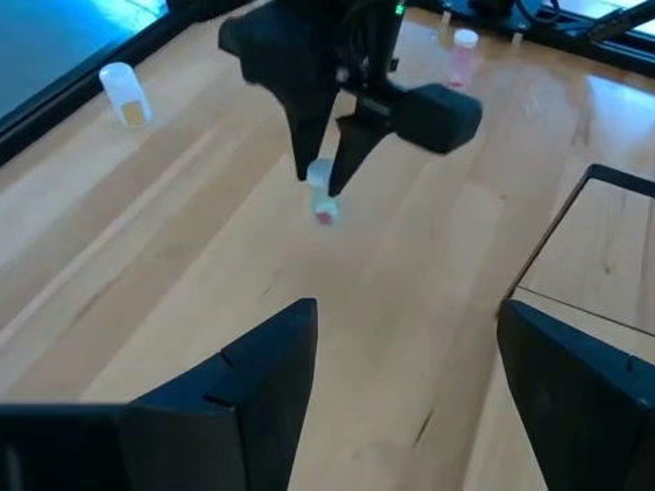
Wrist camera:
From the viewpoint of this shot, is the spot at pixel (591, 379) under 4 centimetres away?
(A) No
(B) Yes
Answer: (A)
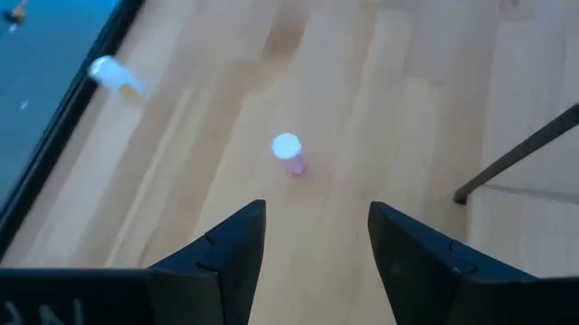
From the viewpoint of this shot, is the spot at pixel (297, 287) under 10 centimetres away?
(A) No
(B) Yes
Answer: (A)
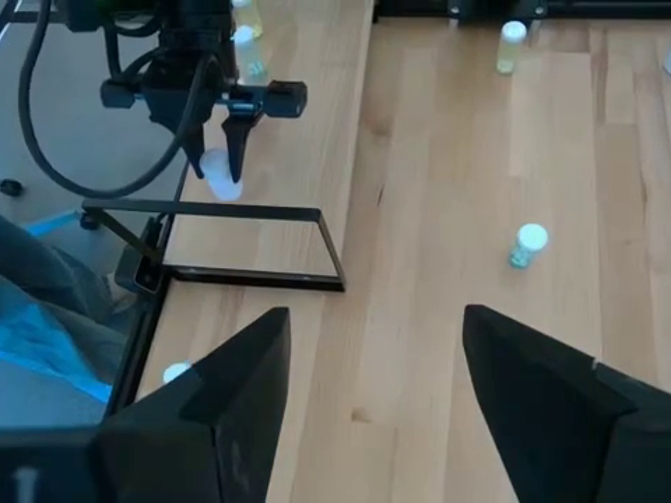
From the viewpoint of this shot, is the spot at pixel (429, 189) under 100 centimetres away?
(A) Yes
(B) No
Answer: (A)
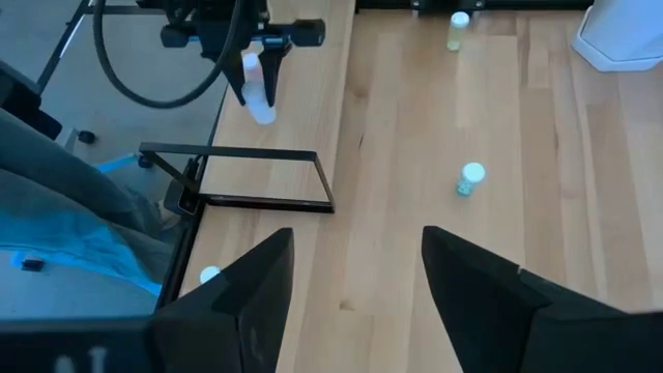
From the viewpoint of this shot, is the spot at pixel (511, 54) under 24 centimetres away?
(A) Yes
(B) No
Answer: (B)
